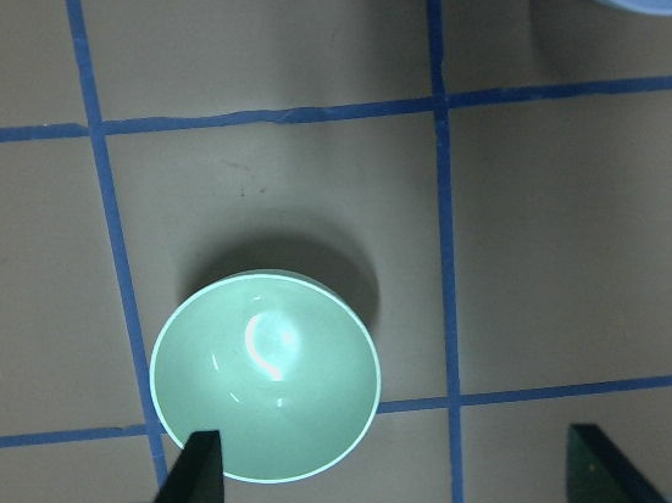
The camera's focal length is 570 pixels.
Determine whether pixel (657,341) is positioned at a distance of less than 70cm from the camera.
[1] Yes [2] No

1

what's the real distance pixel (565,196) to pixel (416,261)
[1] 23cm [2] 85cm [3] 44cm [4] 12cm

4

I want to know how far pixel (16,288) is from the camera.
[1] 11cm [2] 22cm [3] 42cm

3

